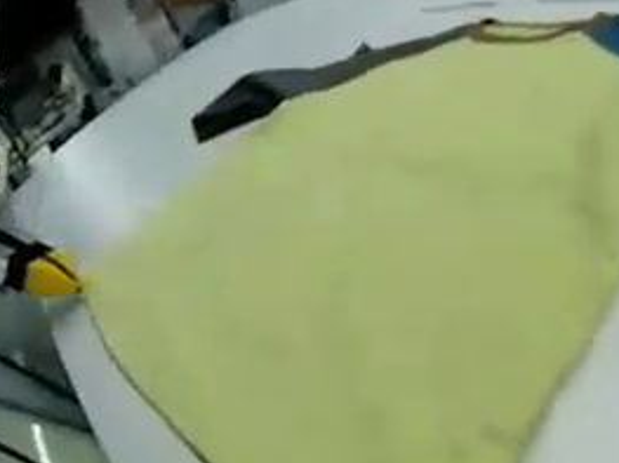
The range from the camera to the spot at (64, 83) is 518.2 cm.
From the spot at (95, 337) to the spot at (64, 83) it is 589.7 cm.
The nearer to the camera, of the spot at (64, 198) and the spot at (474, 163), is the spot at (474, 163).
The distance from the spot at (471, 121) to the spot at (337, 203) is 9.6 cm.
The spot at (293, 372) sits 18.8 cm from the camera.
